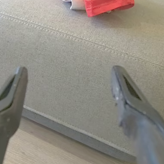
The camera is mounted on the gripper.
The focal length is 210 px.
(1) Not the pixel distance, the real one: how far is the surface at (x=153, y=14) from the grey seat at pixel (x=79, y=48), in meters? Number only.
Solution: 0.216
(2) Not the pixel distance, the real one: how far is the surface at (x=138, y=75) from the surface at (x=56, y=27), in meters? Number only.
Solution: 0.184
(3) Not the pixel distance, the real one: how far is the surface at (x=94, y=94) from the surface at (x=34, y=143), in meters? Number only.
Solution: 0.270
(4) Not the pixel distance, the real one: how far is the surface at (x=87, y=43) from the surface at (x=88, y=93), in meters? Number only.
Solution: 0.106
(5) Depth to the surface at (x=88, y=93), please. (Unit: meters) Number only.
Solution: 0.448
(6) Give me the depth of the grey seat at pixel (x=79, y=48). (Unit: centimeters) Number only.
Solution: 41.3
